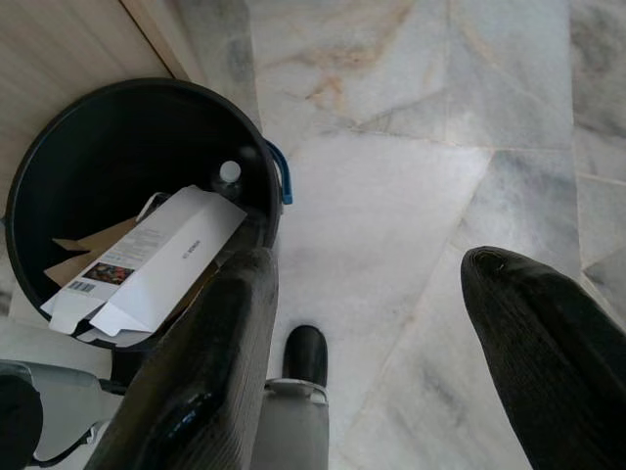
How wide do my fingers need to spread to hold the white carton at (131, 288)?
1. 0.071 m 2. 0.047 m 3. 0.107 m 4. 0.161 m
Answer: 3
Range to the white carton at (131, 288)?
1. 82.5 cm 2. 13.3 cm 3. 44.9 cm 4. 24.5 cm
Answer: 3
